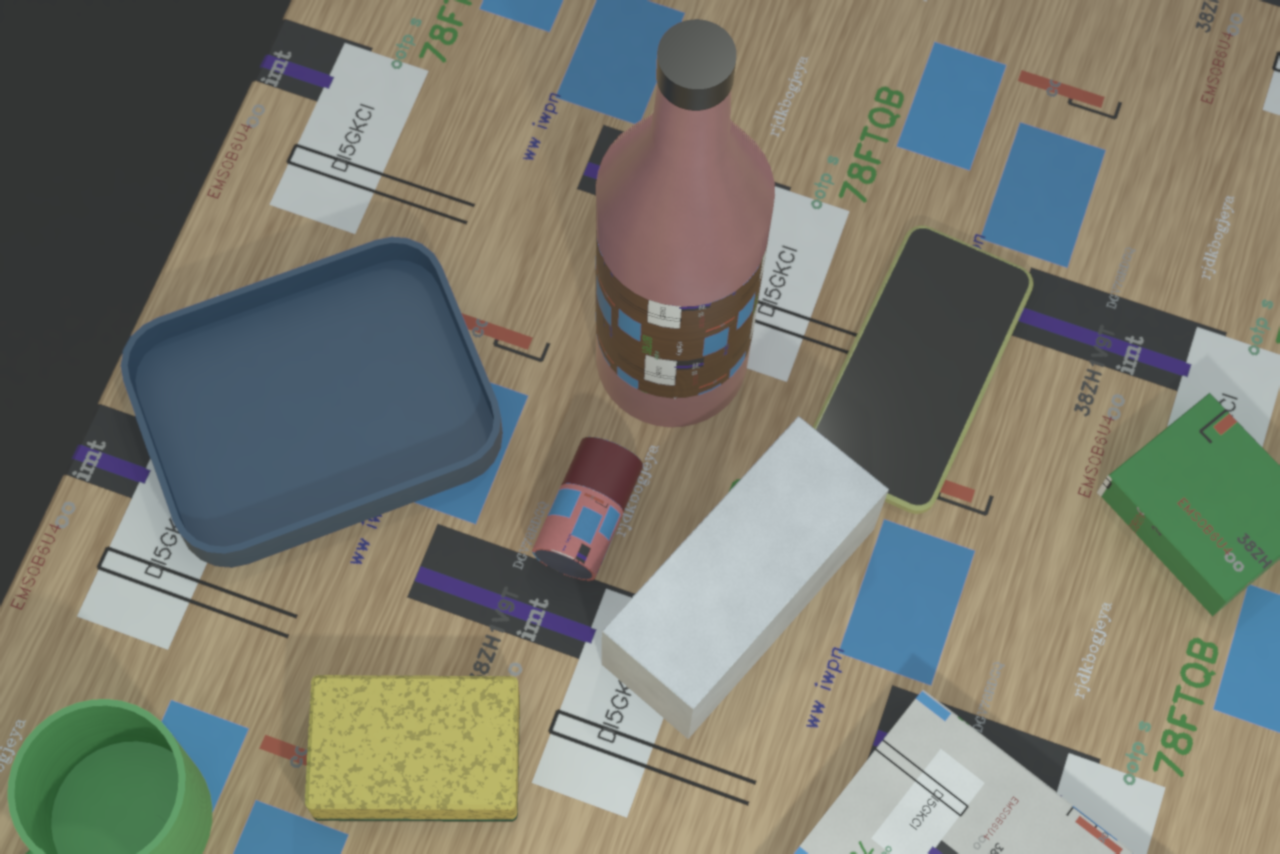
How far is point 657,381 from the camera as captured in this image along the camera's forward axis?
1.07m

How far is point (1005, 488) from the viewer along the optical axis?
112.2 centimetres

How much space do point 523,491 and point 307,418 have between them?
0.11m

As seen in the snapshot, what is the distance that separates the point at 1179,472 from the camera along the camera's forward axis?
1.10 metres

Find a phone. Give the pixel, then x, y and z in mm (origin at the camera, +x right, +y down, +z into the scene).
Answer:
(923, 363), at (141, -32, 1135)

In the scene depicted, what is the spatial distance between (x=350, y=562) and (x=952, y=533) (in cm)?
29.2

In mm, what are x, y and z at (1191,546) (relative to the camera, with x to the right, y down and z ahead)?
(261, 57, 1084)

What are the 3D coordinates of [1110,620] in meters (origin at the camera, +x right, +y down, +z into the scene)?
(0.226, 0.093, 1.099)

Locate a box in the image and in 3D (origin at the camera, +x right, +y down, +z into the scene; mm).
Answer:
(1203, 502), at (269, 36, 1092)

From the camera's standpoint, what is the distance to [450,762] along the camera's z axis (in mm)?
1036

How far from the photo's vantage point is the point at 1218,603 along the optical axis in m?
1.08

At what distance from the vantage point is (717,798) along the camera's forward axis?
1.07 metres

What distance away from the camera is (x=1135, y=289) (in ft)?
3.81

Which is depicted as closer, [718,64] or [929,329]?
[718,64]

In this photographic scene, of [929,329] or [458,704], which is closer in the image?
[458,704]

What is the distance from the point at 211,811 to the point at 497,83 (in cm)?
40.2

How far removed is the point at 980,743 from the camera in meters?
1.05

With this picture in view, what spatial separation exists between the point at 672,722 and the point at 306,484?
21.3cm
